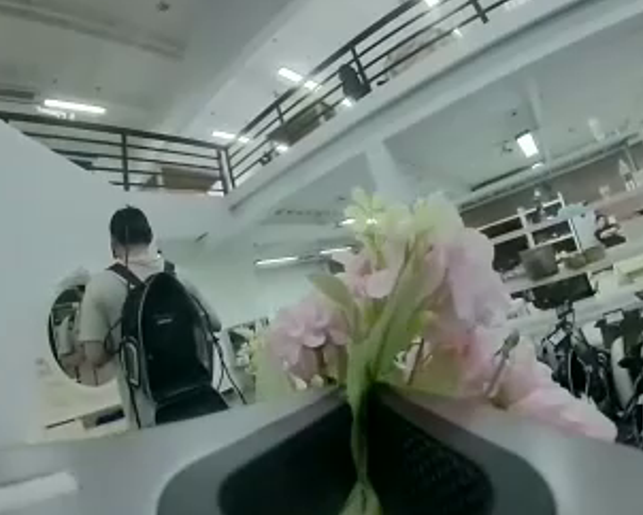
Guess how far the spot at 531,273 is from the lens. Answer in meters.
2.15 meters.
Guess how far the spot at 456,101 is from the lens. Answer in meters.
2.28 meters.
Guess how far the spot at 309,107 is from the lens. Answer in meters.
3.58 meters.
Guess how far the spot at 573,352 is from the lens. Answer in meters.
1.39 meters.
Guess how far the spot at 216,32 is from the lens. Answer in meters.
4.26 meters.
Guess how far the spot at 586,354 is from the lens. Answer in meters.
1.30 meters.
